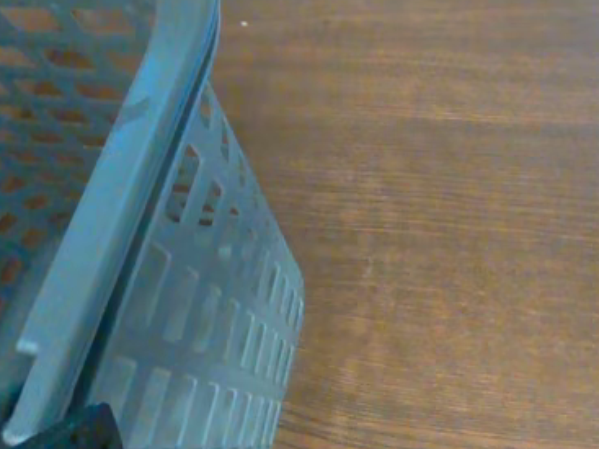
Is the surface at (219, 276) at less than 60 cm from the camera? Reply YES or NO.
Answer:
YES
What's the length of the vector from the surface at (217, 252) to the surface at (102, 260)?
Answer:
The straight-line distance between the surface at (217, 252) and the surface at (102, 260) is 97 mm.
